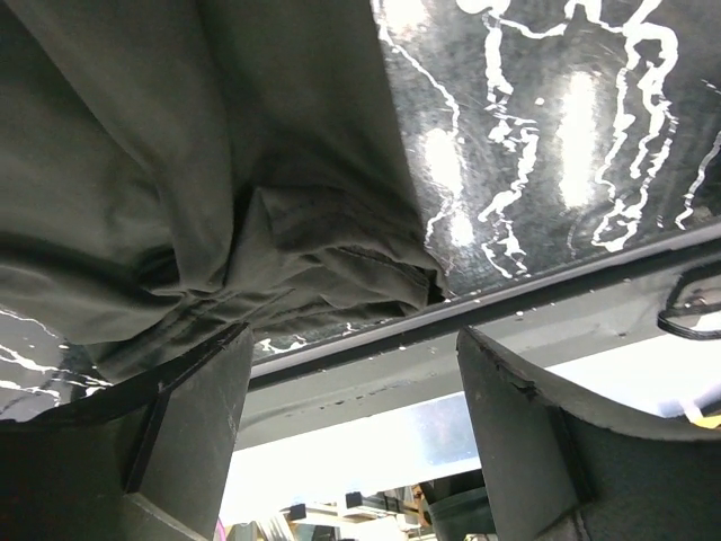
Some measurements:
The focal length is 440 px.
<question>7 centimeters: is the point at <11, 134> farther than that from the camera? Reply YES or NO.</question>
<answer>YES.</answer>
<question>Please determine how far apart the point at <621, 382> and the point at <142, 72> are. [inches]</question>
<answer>Roughly 20.6 inches.</answer>
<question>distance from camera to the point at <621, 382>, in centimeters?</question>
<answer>47.3 centimeters or so.</answer>
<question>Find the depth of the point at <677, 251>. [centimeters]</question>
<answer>28.0 centimeters, roughly.</answer>
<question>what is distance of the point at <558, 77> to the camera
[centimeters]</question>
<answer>Estimated at 15.8 centimeters.</answer>
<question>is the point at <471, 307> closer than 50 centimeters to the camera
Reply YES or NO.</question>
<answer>YES.</answer>
